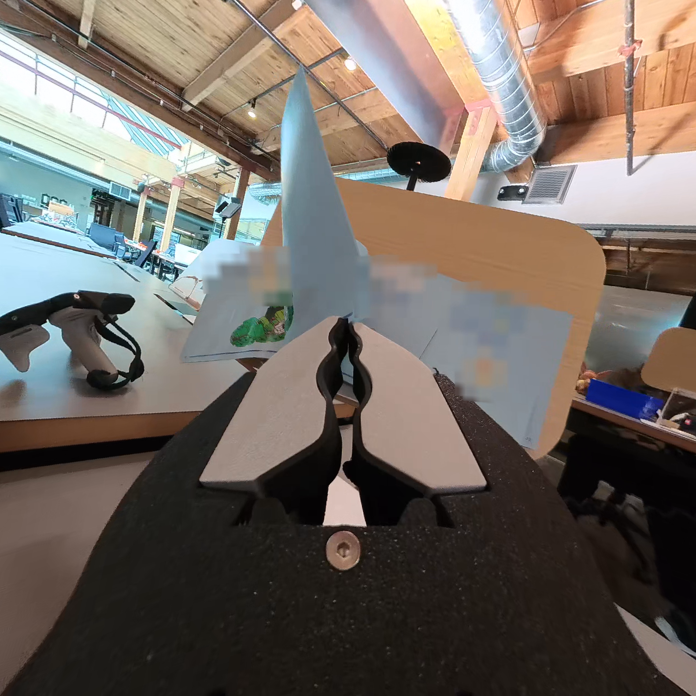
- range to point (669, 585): 1.239 metres
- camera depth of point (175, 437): 0.073 metres
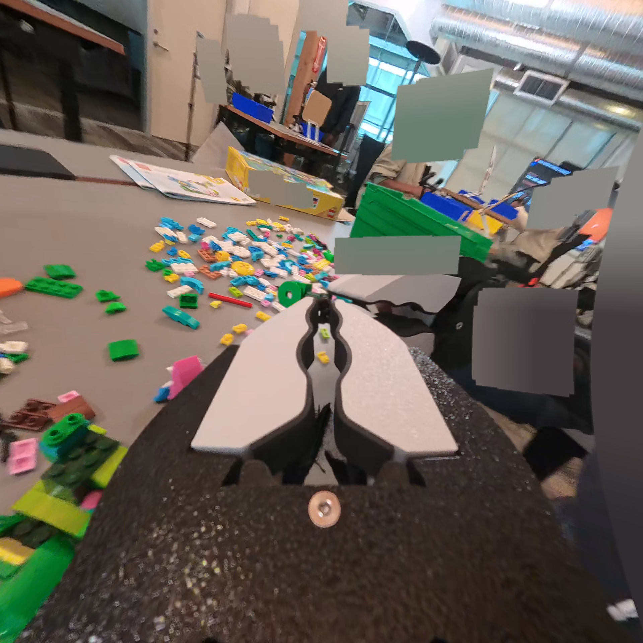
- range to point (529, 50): 3.795 metres
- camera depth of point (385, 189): 0.652 metres
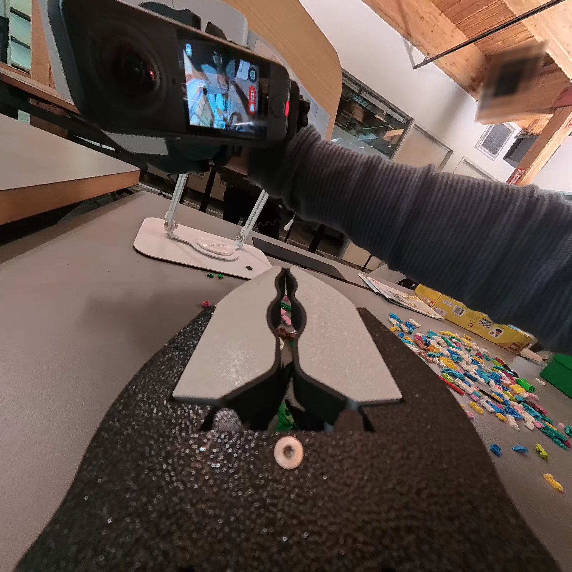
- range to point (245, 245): 0.513 metres
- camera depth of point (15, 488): 0.101 metres
